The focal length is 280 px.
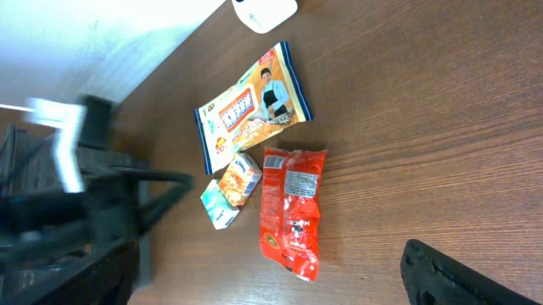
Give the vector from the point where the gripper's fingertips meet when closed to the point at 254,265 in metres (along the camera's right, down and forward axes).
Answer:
(-0.024, 0.149, 0.350)

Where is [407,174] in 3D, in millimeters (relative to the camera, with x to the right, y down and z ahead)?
(154, 25, 305)

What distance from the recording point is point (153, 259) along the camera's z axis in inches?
26.23

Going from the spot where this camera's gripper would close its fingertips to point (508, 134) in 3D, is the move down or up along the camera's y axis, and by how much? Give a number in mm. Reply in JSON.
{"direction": "up", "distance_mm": 51}

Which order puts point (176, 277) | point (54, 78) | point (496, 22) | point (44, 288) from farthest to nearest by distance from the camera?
point (54, 78) > point (176, 277) > point (496, 22) > point (44, 288)

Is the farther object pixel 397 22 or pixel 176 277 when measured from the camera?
pixel 176 277

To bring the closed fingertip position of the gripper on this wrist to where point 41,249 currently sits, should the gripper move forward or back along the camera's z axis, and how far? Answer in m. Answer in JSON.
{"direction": "forward", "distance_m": 0.100}

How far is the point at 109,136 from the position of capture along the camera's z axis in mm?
225

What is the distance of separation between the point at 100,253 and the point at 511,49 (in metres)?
0.351

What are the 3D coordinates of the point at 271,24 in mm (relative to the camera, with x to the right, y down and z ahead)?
(3, -212, 457)

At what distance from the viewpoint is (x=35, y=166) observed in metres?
0.531

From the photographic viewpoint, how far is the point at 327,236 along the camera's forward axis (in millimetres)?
364

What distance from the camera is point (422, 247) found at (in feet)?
0.275

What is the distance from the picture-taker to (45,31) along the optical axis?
59.9 cm

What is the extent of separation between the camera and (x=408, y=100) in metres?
0.312

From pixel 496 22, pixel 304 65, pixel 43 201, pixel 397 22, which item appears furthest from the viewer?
pixel 304 65

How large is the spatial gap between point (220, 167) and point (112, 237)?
29.1 cm

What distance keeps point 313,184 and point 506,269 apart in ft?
0.657

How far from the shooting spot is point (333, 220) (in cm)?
36.0

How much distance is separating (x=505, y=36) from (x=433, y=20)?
0.070 m

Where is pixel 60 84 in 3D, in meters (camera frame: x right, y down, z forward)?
(-0.599, -0.195, 0.784)

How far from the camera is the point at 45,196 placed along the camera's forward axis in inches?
8.24

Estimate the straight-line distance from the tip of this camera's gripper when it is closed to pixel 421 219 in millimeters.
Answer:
258

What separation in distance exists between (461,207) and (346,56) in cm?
22.7

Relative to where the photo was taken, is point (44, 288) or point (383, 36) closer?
point (44, 288)

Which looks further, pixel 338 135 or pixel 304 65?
pixel 304 65

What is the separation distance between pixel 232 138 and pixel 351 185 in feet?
0.725
